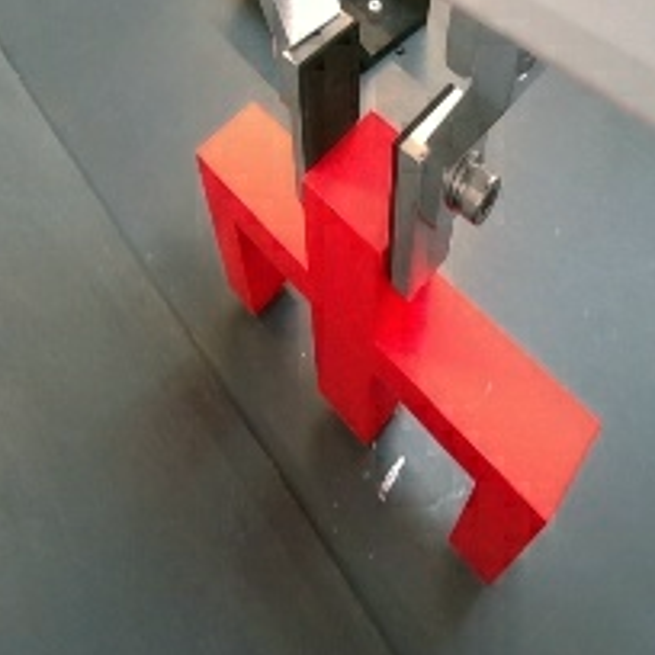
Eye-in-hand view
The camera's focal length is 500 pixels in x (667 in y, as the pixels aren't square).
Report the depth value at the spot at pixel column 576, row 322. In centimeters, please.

I'd estimate 24.9 cm.

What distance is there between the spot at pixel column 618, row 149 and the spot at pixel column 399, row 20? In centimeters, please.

Close to 15.2 cm.

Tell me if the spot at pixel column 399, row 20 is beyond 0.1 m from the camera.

yes

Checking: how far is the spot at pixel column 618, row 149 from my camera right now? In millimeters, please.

Estimated at 296 mm.

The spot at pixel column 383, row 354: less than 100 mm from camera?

no

